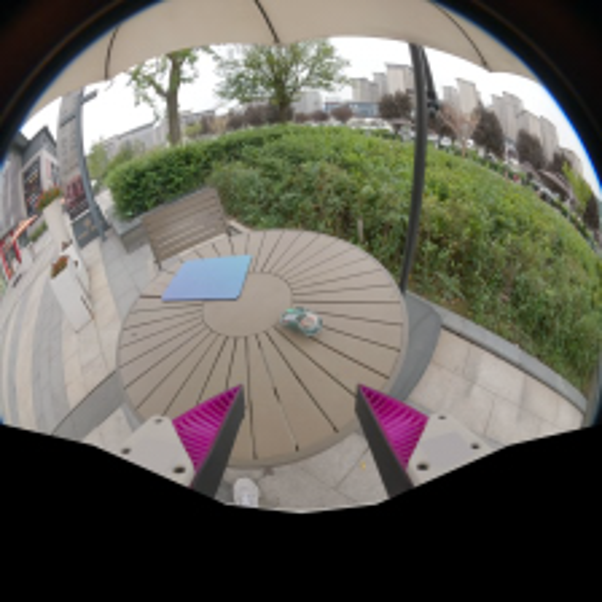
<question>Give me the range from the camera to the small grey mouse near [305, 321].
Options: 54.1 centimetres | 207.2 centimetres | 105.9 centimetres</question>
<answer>54.1 centimetres</answer>
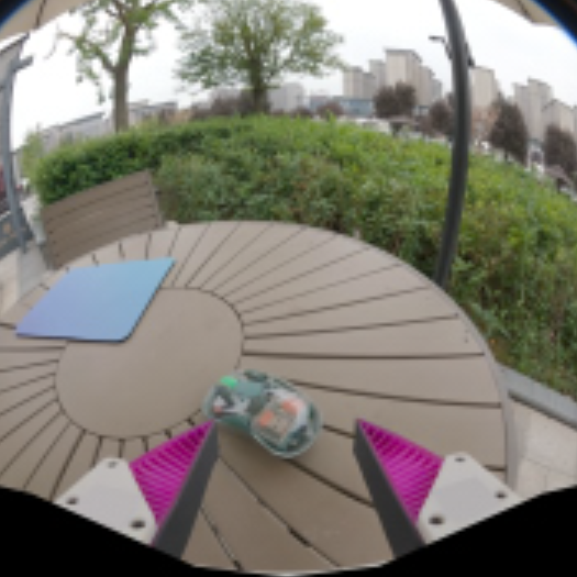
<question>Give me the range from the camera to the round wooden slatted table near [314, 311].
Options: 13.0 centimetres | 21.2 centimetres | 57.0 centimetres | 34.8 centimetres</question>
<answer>34.8 centimetres</answer>
